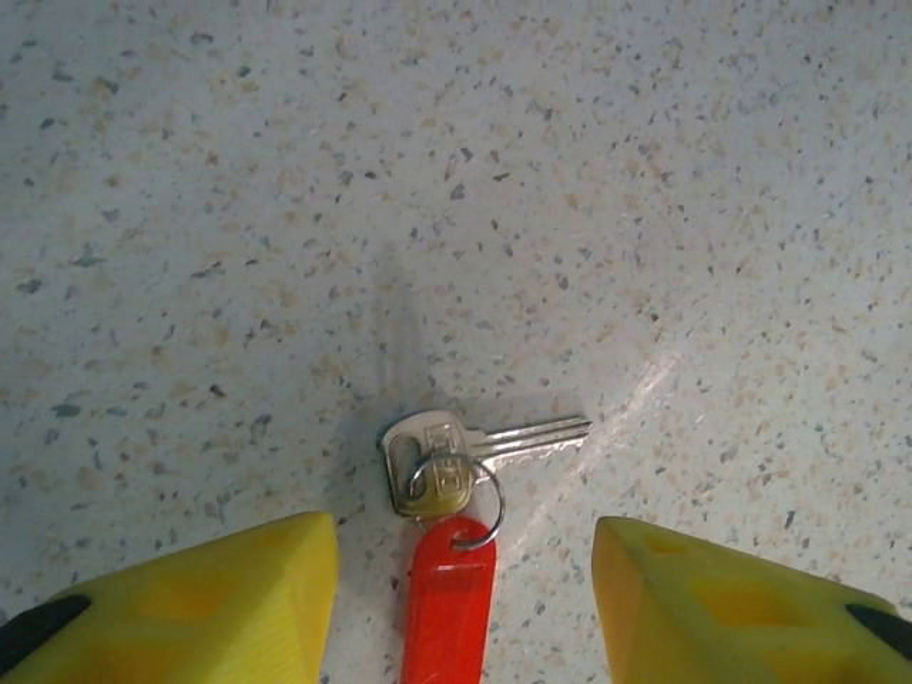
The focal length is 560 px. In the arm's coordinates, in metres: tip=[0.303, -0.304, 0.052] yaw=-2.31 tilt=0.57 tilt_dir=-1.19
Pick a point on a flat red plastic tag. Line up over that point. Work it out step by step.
Flat red plastic tag: pixel (448, 606)
Going straight down, the gripper lands at: (421, 494)
Error right in the picture ≈ 0.006 m
Error up in the picture ≈ -0.026 m
Picture right, in the arm's axes = (cos(yaw), sin(yaw)) = (cos(-2.31), sin(-2.31)) = (-0.674, -0.739)
Picture up, in the arm's axes = (-sin(yaw), cos(yaw)) = (0.739, -0.674)
Move = error right · picture right + error up · picture up = 0.006 · (-0.674, -0.739) + (-0.026) · (0.739, -0.674) = (-0.023, 0.013) m
Goal = tip + move = (0.303, -0.304) + (-0.023, 0.013) = (0.280, -0.291) m
Distance to move = √((-0.023)² + 0.013²) = 0.026 m
Lined up already (within 0.02 m)? 0.026 ≥ 0.02, so no
